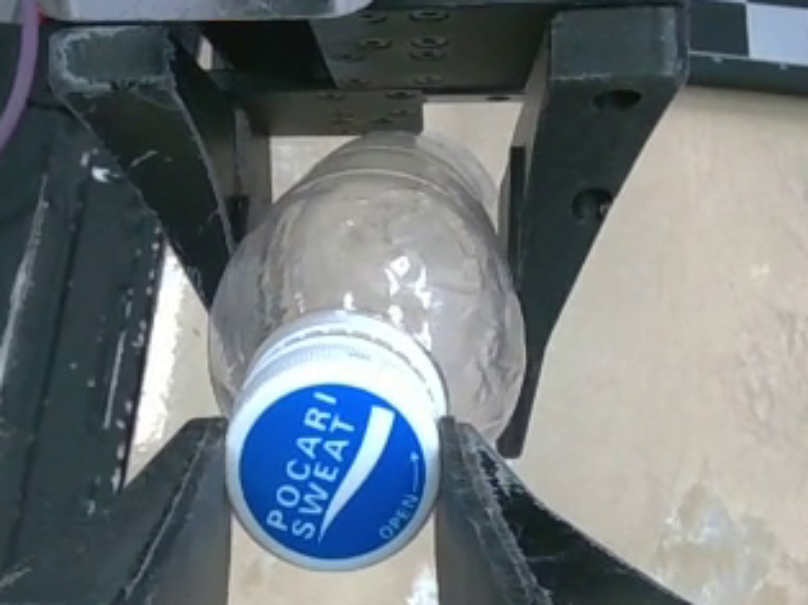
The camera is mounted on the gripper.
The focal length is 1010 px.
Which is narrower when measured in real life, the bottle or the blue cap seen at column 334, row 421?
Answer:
the blue cap
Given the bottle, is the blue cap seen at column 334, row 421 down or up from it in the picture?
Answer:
down
